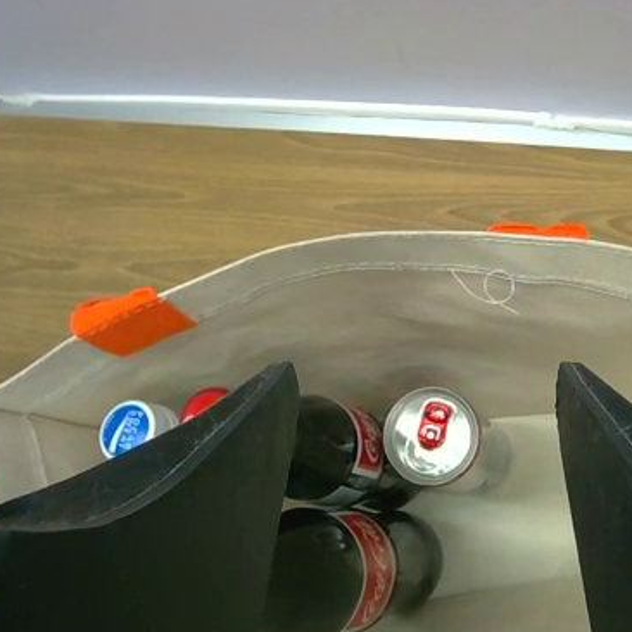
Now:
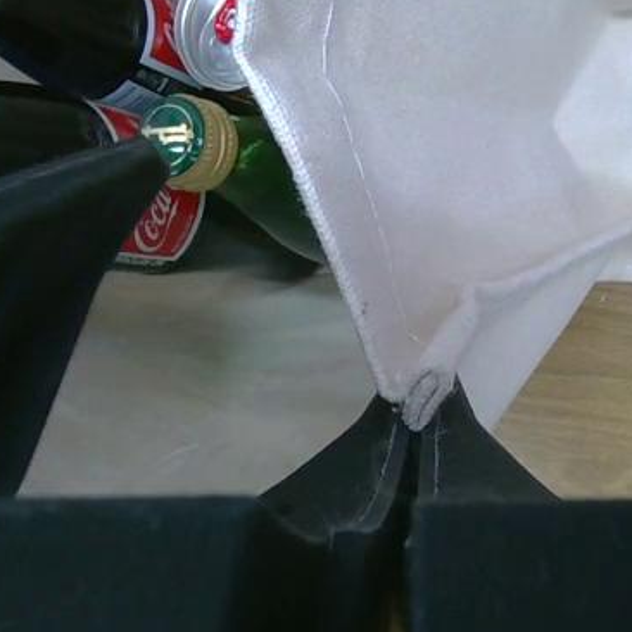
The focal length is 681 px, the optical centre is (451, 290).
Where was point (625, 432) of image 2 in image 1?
out of view
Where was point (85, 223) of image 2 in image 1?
moved
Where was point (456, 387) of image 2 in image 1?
on the gripper
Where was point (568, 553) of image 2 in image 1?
on the gripper
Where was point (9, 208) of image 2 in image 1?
moved
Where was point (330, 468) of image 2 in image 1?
on the gripper
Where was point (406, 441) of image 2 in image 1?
on the gripper
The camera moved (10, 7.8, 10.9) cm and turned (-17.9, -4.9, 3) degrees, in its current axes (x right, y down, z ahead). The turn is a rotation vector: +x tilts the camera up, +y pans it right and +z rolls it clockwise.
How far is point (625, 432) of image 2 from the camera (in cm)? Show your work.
Match in image 1: out of view, so can't triangulate
Depth ≈ 34.3 cm
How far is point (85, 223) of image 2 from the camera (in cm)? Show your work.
Match in image 1: it moved, so can't triangulate
Depth ≈ 12.2 cm
